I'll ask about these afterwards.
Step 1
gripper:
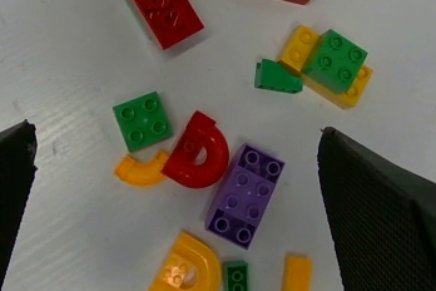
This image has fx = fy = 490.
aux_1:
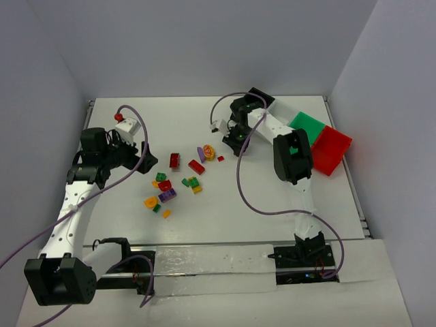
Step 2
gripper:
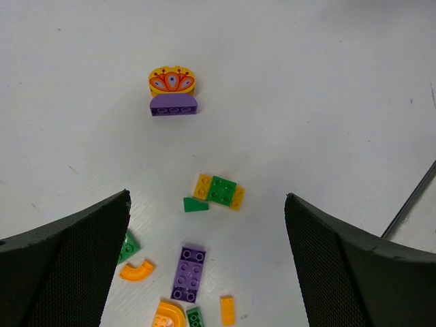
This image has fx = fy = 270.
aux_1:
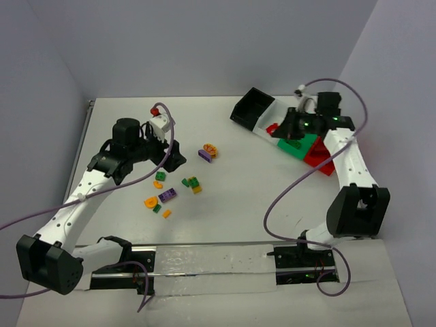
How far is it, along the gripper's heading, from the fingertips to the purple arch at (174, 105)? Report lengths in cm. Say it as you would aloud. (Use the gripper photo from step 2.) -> Twenty centimetres
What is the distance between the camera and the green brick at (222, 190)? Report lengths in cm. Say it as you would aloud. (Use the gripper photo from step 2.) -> Thirty-four centimetres
